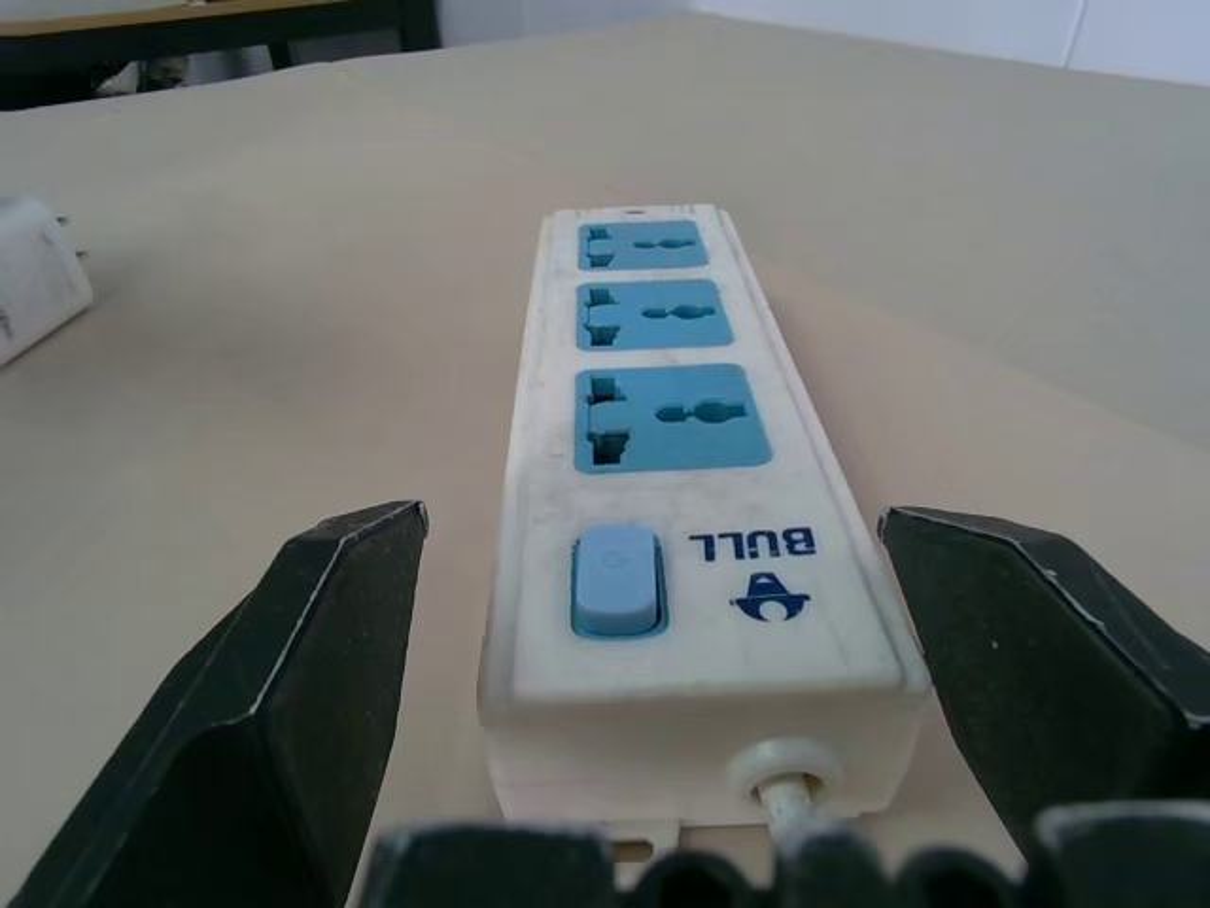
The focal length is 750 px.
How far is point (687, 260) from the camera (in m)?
0.20
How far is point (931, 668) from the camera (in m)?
0.09
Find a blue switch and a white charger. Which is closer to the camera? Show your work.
Blue switch: pixel (619, 576), depth ≈ 10.1 cm
White charger: pixel (33, 284), depth ≈ 24.5 cm
Compare the depths: 10.1 < 24.5
Answer: blue switch
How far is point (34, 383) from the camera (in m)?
0.23
